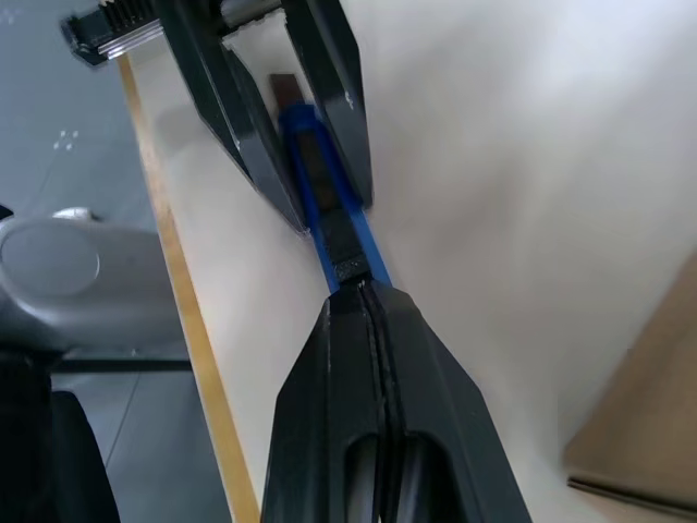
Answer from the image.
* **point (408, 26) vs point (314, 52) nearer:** point (314, 52)
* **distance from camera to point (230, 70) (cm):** 10.8
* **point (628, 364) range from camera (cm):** 10.2
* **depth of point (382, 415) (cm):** 5.9
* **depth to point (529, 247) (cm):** 12.0
